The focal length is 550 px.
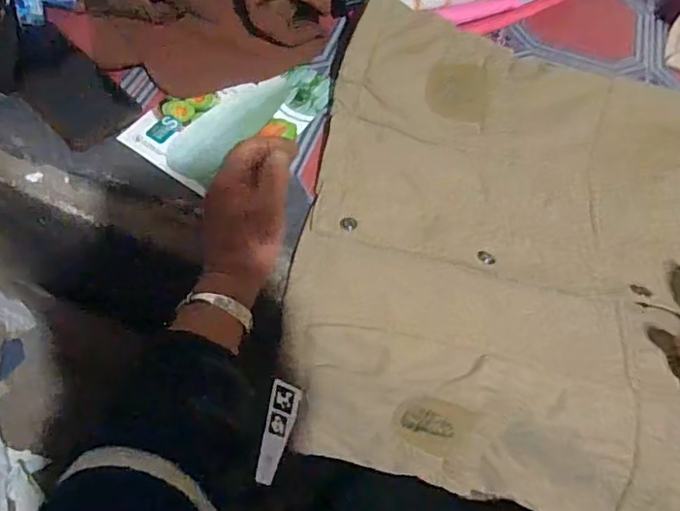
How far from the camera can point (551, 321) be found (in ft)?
1.512

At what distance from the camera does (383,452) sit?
19.18 inches

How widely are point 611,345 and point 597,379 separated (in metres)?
0.036

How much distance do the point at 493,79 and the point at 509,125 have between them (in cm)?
5.1

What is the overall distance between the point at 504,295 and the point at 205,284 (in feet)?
0.774

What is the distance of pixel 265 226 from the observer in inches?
15.40

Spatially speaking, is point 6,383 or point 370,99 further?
point 6,383

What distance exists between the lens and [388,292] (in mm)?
453

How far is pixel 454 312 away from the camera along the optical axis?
1.478 ft

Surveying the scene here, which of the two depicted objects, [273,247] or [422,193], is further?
[422,193]

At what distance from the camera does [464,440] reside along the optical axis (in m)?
0.458

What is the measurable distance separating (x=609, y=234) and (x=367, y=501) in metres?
0.316

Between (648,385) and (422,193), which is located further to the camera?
(422,193)

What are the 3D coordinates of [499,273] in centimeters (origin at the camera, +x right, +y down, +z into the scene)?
(12.7, 1.2, 47.5)

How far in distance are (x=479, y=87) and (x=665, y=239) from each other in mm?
210

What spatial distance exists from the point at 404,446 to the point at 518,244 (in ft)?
0.628

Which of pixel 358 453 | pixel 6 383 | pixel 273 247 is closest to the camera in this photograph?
pixel 273 247

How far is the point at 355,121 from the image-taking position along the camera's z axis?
519 millimetres

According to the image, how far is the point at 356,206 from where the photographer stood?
483 mm

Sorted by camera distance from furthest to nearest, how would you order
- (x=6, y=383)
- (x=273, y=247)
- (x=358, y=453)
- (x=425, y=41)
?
(x=6, y=383) > (x=425, y=41) > (x=358, y=453) > (x=273, y=247)

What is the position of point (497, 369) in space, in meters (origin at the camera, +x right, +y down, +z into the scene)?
(0.113, 0.081, 0.440)

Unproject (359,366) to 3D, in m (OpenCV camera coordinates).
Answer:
(0.013, 0.081, 0.436)

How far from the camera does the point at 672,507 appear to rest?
448 millimetres
